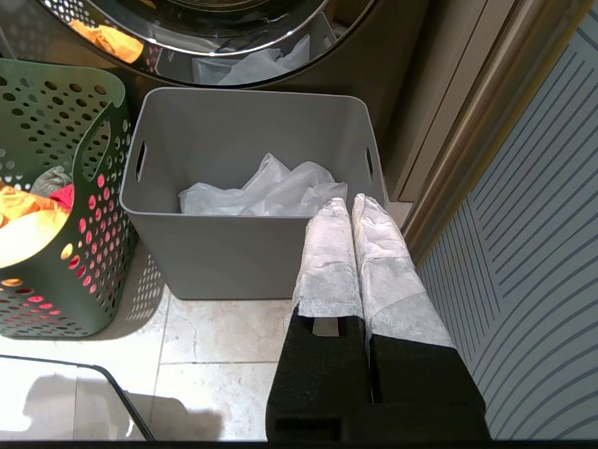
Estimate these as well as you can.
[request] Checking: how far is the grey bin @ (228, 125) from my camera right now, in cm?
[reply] 71.7 centimeters
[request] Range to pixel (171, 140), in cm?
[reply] 72.9 centimeters
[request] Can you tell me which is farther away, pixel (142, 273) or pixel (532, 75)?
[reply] pixel (142, 273)
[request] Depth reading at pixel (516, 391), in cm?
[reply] 31.2 centimeters
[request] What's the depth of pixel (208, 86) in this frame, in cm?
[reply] 66.7 centimeters
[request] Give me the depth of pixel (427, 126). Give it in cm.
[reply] 74.2 centimeters
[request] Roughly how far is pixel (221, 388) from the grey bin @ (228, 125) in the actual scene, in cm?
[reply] 44.7 centimeters
